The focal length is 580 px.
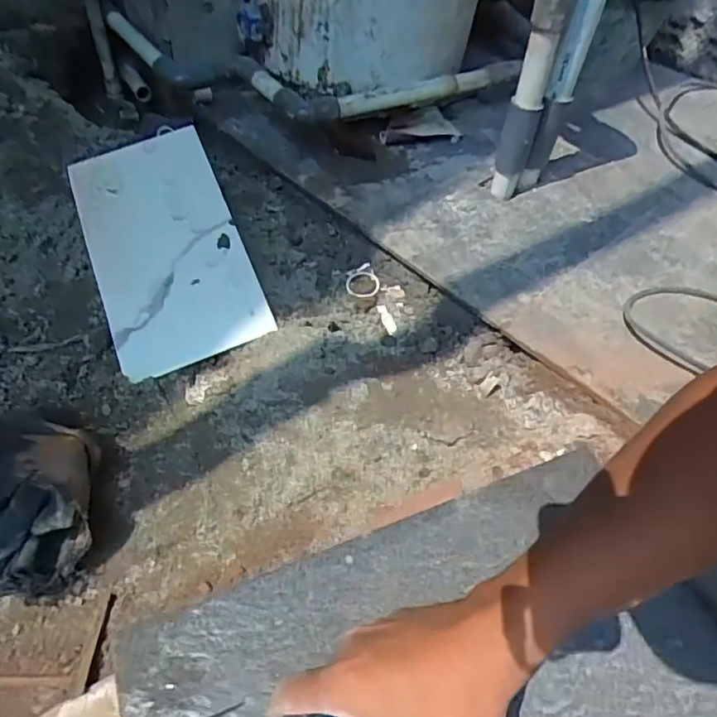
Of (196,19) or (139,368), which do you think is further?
(196,19)

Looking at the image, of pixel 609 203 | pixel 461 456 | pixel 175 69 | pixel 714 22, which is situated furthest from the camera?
pixel 714 22

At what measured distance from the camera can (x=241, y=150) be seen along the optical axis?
0.872 meters

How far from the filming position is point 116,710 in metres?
0.378

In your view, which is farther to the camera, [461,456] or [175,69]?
[175,69]

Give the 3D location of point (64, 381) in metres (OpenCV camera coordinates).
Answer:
(-0.310, 0.024, 0.606)

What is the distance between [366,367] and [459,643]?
1.206 feet

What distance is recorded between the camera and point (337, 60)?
33.88 inches

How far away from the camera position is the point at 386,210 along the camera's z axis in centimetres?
76.5

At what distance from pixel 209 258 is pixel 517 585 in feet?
1.641

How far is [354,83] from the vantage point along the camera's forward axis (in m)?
0.890

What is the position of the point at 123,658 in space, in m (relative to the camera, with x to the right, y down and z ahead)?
(-0.161, 0.206, 0.396)

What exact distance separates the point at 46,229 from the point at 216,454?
0.398 metres

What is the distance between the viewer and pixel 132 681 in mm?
387

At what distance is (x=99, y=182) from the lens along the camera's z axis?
0.686m

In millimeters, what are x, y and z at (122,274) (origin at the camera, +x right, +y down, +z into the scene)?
(-268, -95, 654)

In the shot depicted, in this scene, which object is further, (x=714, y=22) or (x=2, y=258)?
(x=714, y=22)

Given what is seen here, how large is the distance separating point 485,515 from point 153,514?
0.305m

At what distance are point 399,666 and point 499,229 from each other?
1.886ft

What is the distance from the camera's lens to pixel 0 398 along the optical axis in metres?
0.584

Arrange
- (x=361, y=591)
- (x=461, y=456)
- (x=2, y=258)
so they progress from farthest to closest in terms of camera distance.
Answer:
(x=2, y=258) → (x=461, y=456) → (x=361, y=591)

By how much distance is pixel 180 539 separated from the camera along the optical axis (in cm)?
53.0

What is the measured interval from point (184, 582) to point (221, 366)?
0.217m
